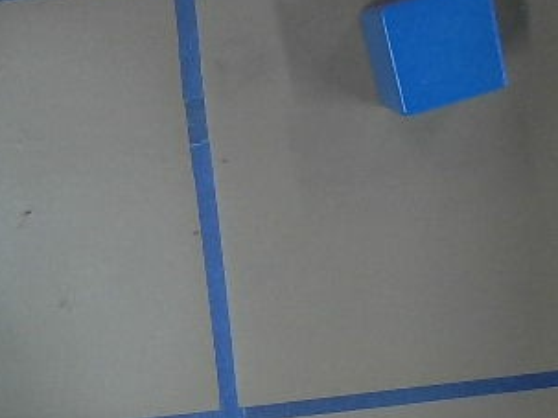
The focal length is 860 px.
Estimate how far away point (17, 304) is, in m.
0.46
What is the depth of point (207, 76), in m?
0.43
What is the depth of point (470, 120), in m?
0.44
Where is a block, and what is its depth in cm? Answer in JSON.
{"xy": [433, 41], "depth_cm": 38.1}
